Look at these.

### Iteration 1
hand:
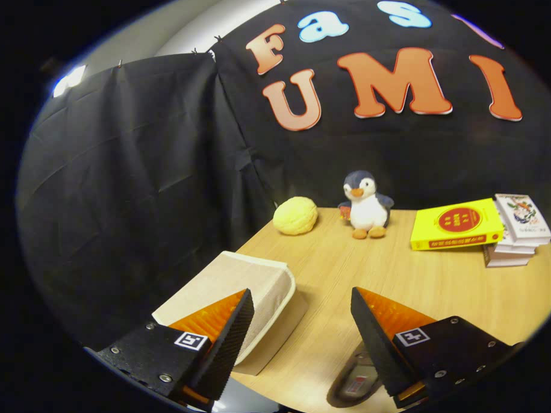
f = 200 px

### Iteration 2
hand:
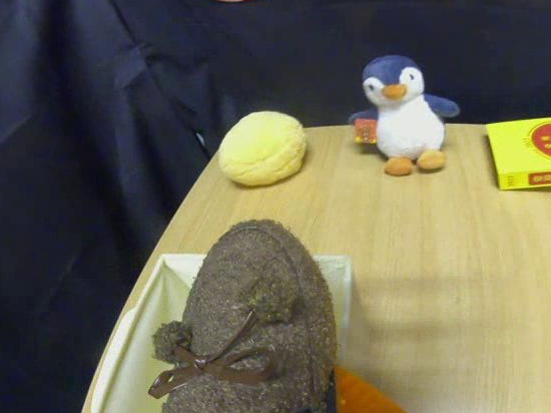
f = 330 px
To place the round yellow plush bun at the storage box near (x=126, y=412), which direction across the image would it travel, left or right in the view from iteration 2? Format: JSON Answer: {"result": "left"}
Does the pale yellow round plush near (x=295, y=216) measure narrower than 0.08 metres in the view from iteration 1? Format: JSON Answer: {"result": false}
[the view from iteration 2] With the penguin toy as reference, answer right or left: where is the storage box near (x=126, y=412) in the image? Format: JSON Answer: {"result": "left"}
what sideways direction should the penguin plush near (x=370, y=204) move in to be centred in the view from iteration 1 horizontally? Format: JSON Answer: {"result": "left"}
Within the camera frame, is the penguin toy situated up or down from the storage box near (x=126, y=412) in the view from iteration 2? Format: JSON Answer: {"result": "up"}
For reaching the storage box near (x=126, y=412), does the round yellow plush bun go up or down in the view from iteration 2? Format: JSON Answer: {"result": "down"}
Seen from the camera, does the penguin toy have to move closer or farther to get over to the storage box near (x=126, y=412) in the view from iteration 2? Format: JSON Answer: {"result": "closer"}
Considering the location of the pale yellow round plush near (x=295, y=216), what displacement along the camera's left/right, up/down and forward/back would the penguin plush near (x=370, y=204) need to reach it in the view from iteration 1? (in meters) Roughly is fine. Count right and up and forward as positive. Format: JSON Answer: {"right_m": -0.23, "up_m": -0.04, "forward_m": 0.10}
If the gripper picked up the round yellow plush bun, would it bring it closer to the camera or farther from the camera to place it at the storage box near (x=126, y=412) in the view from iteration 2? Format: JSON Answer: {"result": "closer"}
